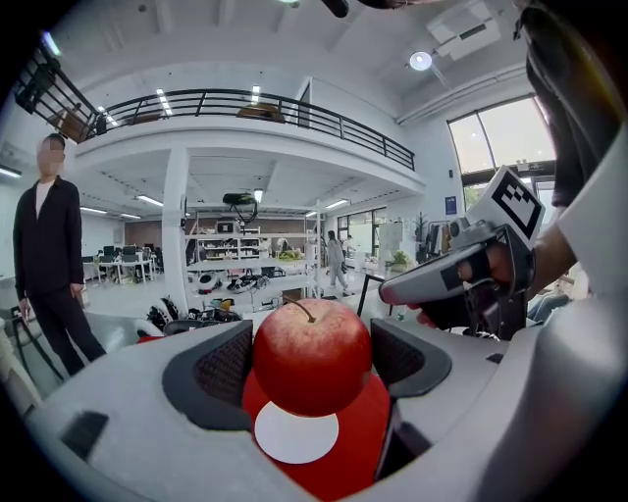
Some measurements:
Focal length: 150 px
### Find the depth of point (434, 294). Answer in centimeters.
Maybe 10.2 cm.

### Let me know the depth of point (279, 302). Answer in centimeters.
214.0 cm, roughly.

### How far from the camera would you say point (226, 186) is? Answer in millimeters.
Its depth is about 3516 mm.

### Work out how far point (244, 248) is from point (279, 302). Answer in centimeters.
The distance is about 512.1 cm.

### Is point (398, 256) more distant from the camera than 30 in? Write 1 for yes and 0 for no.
1

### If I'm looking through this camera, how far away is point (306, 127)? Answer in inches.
It's about 89.7 in away.

